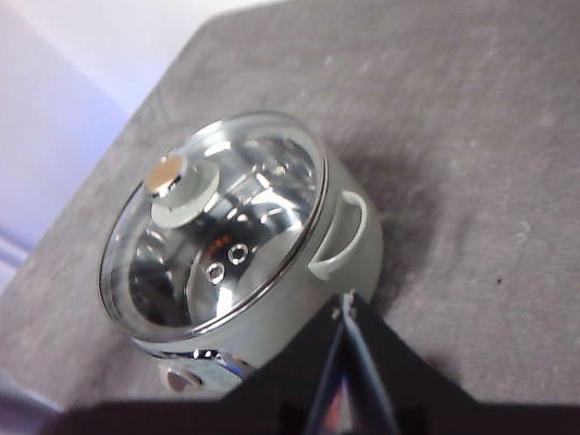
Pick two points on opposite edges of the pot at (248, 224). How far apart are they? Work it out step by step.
Actual size ≈ 22.9 cm
Edge pixels: (125, 331), (345, 169)
Size in the image = √((345 - 125)² + (331 - 169)²) = 273 px
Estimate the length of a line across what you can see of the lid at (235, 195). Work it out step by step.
Actual size ≈ 23.2 cm
Edge pixels: (130, 331), (294, 120)
Size in the image = √((294 - 130)² + (331 - 120)²) = 267 px
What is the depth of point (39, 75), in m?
1.24
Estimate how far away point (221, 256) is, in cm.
53.7
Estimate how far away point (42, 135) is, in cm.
127.3
